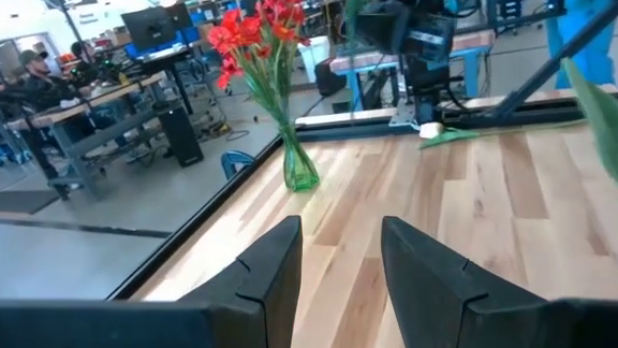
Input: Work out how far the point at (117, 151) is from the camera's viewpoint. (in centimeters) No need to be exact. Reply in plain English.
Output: From where the picture was taken, the point at (117, 151) is about 369 centimeters away.
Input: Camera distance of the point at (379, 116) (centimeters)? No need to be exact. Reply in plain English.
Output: The distance between the lens and the point at (379, 116) is 91 centimeters.
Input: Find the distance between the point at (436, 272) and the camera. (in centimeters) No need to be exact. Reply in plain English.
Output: Looking through the camera, the point at (436, 272) is about 7 centimeters away.
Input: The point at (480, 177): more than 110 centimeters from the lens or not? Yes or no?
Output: no
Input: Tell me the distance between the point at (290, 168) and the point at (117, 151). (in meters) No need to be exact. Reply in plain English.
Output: The distance of the point at (290, 168) from the point at (117, 151) is about 3.63 meters.
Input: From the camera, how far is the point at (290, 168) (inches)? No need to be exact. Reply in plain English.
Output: The distance from the camera to the point at (290, 168) is 26 inches.
